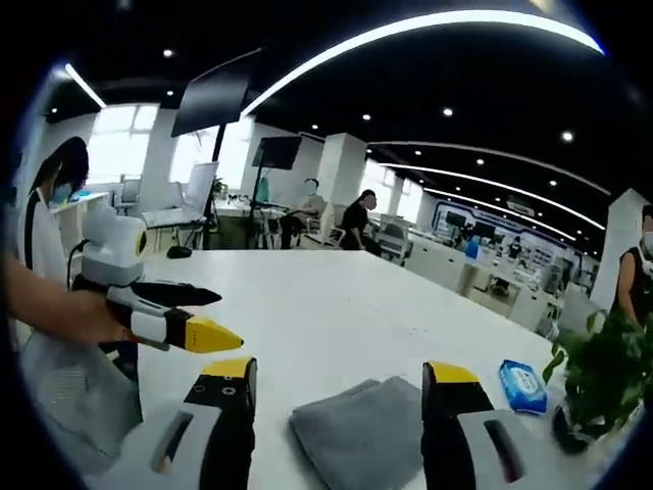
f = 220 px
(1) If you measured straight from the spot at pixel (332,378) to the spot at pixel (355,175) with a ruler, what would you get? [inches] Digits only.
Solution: 182.8
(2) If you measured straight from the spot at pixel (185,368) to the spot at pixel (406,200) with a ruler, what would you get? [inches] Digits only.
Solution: 248.8
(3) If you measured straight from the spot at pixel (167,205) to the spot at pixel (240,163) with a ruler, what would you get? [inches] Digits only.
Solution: 65.6
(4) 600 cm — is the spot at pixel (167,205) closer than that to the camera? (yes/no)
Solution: yes
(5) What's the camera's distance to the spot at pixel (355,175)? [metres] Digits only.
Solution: 4.444
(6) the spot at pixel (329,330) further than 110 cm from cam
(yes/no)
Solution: no
